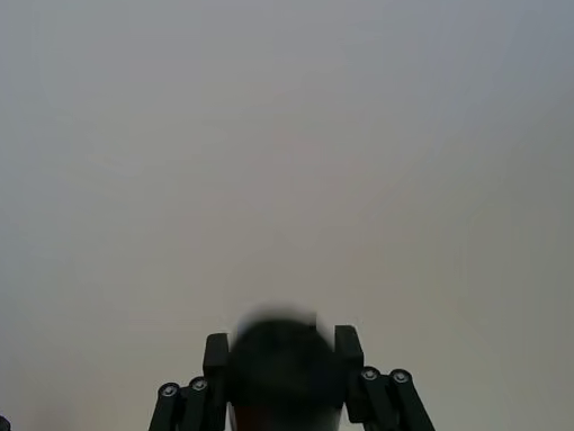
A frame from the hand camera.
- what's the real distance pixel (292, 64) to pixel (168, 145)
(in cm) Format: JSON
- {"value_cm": 12.7}
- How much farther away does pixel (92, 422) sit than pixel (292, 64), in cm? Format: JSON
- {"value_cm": 8.6}
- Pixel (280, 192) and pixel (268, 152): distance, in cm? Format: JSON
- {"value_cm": 3.9}
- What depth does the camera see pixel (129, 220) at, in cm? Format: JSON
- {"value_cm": 39.9}
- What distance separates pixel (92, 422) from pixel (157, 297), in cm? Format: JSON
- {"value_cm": 16.3}
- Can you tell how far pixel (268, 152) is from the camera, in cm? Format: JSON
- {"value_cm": 39.2}
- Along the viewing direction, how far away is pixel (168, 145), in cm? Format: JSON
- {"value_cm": 38.3}
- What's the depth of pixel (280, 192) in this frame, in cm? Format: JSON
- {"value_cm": 40.4}
